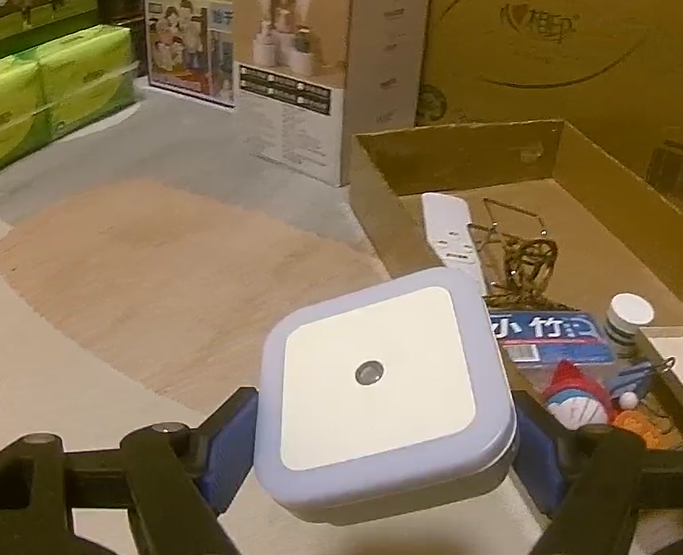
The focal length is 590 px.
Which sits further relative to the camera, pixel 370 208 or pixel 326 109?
pixel 326 109

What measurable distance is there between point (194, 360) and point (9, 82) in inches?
14.68

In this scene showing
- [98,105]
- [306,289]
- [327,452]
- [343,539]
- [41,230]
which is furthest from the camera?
[98,105]

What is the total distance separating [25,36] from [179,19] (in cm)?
18.2

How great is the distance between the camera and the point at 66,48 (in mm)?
558

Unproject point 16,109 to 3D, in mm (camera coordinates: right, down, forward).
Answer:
(-331, -165, 518)

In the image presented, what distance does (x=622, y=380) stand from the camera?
1.008ft

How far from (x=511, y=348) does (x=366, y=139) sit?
22.0cm

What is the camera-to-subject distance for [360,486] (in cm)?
11.9

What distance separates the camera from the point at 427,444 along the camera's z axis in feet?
0.390

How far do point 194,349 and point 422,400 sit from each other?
0.841 ft

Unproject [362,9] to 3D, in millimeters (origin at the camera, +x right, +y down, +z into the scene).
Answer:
(14, -212, 436)

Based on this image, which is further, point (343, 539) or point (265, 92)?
point (265, 92)

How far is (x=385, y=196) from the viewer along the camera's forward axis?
1.309ft

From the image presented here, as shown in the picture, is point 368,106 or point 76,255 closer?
point 76,255

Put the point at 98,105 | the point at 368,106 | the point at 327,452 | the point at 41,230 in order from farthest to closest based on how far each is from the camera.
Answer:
the point at 98,105 > the point at 368,106 > the point at 41,230 > the point at 327,452

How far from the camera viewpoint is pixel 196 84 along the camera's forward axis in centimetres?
66.4

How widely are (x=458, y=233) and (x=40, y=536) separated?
39.8cm

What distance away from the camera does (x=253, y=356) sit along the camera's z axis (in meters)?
0.357

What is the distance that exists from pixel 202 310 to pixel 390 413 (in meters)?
0.281

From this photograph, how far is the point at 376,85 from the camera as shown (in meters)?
0.501

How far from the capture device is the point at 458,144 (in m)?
0.491

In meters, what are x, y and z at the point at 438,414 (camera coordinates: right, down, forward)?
(0.020, 0.029, 0.123)
